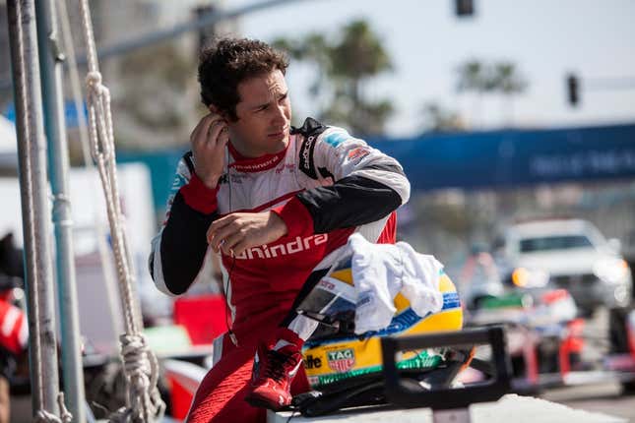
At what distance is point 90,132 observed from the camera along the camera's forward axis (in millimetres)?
7758

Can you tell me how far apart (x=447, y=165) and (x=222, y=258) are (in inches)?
2815

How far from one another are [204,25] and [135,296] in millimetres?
28460

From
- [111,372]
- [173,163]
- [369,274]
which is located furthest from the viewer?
[173,163]

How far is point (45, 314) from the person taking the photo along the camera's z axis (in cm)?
727

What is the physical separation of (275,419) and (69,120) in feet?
99.9

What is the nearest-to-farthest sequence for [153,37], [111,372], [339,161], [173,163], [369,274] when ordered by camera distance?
[369,274], [339,161], [111,372], [153,37], [173,163]

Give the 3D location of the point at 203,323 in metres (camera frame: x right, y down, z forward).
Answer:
(-0.97, 0.95, 19.81)

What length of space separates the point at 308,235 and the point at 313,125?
0.71 m

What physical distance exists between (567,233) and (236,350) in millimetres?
46197

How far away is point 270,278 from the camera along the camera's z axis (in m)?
7.07

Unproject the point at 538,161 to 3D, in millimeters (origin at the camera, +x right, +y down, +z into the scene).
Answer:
(7509, -1693, 79312)

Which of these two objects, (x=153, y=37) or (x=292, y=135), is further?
(x=153, y=37)

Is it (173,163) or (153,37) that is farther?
(173,163)

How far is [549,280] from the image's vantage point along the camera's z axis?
160ft

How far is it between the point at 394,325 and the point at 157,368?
1670 millimetres

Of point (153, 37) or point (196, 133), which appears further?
point (153, 37)

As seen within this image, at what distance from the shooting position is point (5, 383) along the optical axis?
15937 millimetres

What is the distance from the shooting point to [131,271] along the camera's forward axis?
26.1ft

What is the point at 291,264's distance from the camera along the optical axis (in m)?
6.94

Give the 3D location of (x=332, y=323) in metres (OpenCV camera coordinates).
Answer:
(0.04, 0.29, 6.13)

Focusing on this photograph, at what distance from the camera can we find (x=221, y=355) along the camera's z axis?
7.39 metres

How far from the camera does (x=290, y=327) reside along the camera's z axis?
21.0 feet
